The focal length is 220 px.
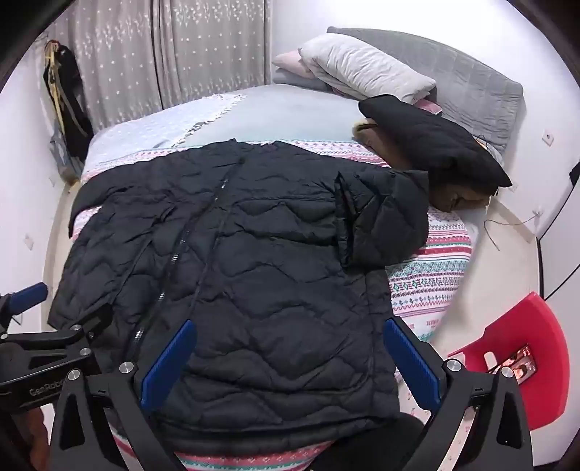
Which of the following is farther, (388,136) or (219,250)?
(388,136)

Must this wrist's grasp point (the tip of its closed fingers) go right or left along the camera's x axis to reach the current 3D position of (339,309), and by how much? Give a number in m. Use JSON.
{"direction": "right", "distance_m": 0.062}

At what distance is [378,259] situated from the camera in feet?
1.077

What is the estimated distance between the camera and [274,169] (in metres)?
0.452

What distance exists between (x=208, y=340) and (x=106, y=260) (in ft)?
0.731

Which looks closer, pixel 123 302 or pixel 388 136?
pixel 123 302

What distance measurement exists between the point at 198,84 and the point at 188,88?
116mm

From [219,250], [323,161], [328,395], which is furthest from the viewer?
[323,161]

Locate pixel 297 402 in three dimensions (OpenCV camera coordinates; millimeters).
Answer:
(6, 167, 213)

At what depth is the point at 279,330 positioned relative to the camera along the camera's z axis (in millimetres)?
261

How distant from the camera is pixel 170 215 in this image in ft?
1.195

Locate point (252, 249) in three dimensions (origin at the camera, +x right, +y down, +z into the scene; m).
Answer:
(-0.058, -0.006, 0.327)

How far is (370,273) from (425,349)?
25.8cm

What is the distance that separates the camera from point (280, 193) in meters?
0.403

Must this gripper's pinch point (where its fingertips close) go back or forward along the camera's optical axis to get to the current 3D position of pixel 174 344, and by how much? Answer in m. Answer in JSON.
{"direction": "back", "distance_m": 0.041}

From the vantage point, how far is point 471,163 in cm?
35.4

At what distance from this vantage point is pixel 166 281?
286 millimetres

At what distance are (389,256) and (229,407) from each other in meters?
0.309

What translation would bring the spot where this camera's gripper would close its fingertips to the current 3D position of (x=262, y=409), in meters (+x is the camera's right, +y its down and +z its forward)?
(-0.034, 0.138, 0.076)

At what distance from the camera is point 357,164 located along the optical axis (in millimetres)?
485

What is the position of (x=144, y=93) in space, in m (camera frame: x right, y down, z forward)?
(-1.378, -1.491, 1.332)

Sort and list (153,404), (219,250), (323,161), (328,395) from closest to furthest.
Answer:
1. (153,404)
2. (328,395)
3. (219,250)
4. (323,161)

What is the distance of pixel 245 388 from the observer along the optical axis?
219 millimetres

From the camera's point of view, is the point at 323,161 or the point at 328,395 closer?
the point at 328,395

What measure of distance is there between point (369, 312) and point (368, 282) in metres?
0.050

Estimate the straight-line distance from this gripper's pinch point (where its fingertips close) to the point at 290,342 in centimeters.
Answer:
13.9

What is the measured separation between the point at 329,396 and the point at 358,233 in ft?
0.711
